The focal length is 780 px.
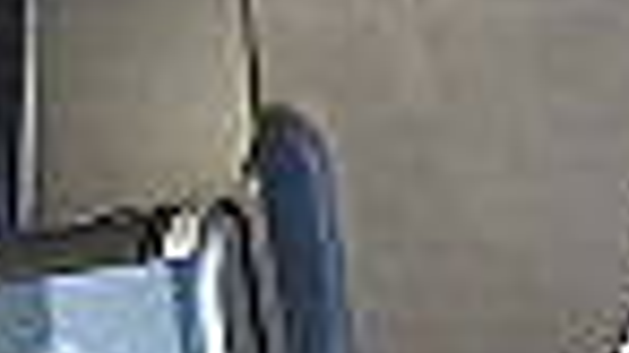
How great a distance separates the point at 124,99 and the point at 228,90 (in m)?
0.08

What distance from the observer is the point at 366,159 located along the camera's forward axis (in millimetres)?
417

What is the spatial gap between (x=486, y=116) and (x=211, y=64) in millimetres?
183

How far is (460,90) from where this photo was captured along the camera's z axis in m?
0.41

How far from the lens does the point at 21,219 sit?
516 millimetres

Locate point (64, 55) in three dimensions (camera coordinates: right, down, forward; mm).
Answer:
(-177, -86, 545)

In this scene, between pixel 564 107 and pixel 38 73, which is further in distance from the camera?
pixel 38 73

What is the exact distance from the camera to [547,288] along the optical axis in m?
0.38

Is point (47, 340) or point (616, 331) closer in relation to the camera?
point (47, 340)

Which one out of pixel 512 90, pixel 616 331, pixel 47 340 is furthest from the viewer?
pixel 512 90

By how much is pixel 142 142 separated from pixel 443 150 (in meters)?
0.20

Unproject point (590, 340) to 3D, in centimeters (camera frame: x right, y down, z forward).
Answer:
(12.8, 7.7, 37.4)

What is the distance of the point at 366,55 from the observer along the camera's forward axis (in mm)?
429

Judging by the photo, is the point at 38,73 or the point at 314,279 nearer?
the point at 314,279

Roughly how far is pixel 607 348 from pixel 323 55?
207mm

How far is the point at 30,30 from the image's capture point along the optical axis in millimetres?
556

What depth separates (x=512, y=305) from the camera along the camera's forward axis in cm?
38.5

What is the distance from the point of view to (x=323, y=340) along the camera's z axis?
0.39 metres

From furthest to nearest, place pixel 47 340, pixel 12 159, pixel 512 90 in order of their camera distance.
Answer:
pixel 12 159
pixel 512 90
pixel 47 340

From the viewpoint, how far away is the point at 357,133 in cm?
42.2

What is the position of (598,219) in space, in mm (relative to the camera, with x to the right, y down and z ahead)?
(134, 21, 383)

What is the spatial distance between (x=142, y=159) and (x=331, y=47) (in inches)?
6.00

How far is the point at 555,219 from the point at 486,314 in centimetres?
5.6
